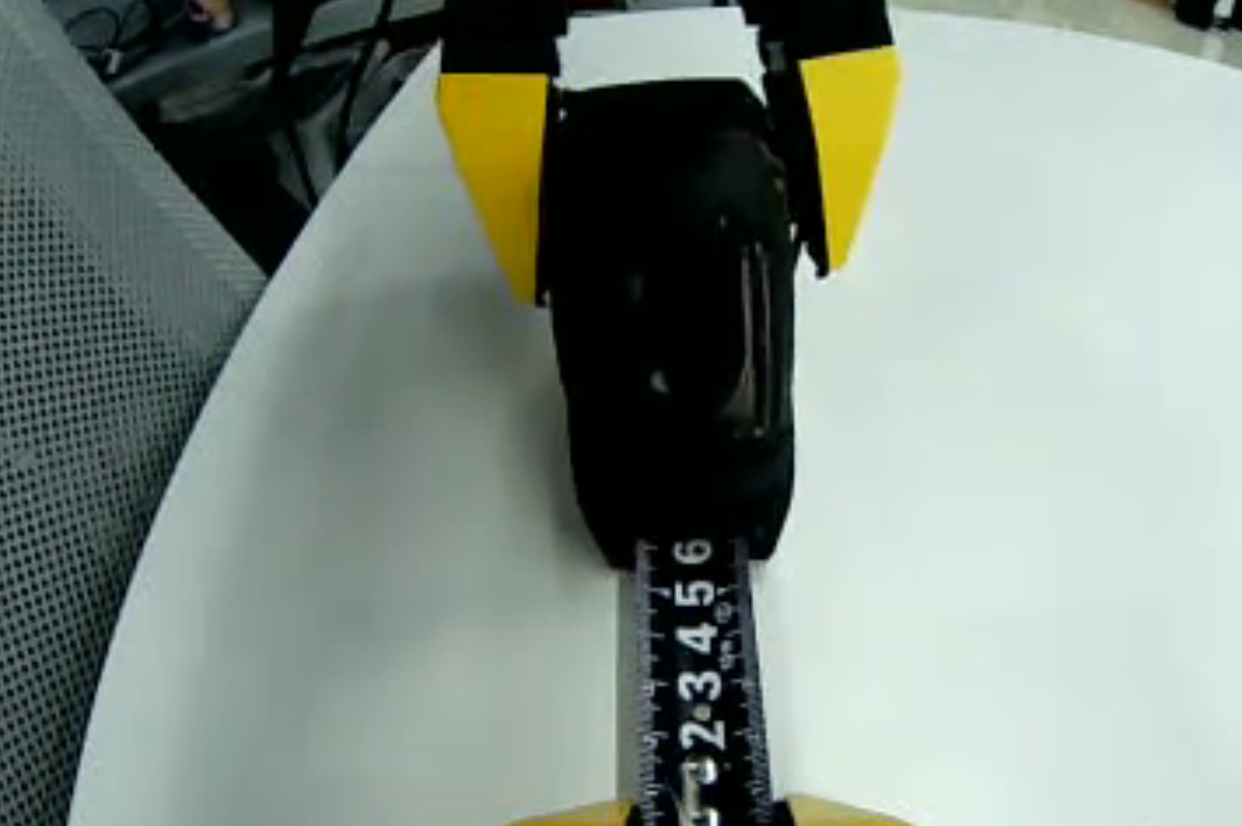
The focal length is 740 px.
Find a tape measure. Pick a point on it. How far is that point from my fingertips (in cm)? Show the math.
Where the fingertips would meet: at (709, 799), depth ≈ 12.5 cm
Tape measure: at (708, 785), depth ≈ 12.1 cm
Ahead = object depth − fingertip depth = 12.1 − 12.5 = -0.4 cm
Right of the fingertips ≈ 0.0 cm
Down from the fingertips ≈ -0.5 cm
Total distance = √(ahead² + right² + down²) = √((-0.4)² + 0.0² + (-0.5)²) = 0.6 cm
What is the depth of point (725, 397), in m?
0.125
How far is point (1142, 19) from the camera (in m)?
2.785
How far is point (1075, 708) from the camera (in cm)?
13.4
